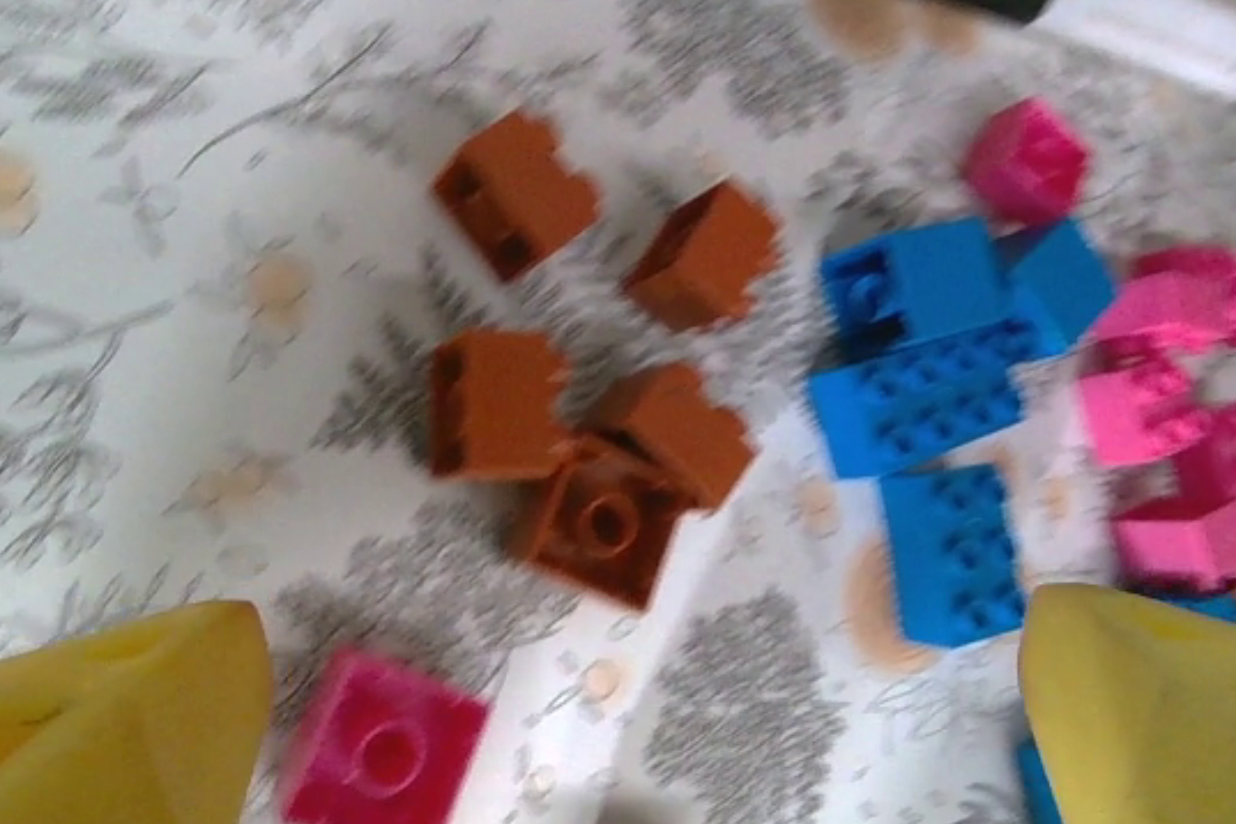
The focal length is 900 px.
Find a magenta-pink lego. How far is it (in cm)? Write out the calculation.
Position in the image: (1168, 309)
Edge pixels: (1155, 272), (1160, 348)
Span in the image = sqrt((1160 - 1155)^2 + (348 - 272)^2) = 76 px
Physical span: about 2.6 cm
Depth = focal length * physical span / span in the image = 900 * 2.6 / 76 = 30.8 cm
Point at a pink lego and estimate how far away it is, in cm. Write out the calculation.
Position in the image: (1025, 169)
Edge pixels: (985, 123), (1071, 209)
Span in the image = sqrt((1071 - 985)^2 + (209 - 123)^2) = 122 px
Physical span: about 4.1 cm
Depth = focal length * physical span / span in the image = 900 * 4.1 / 122 = 30.2 cm
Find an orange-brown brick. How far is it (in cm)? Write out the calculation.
Position in the image: (714, 249)
Edge pixels: (667, 325), (752, 199)
Span in the image = sqrt((752 - 667)^2 + (325 - 199)^2) = 152 px
Physical span: about 3.9 cm
Depth = focal length * physical span / span in the image = 900 * 3.9 / 152 = 23.1 cm
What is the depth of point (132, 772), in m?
0.071
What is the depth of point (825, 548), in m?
0.255
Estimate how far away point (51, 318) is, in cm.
18.3
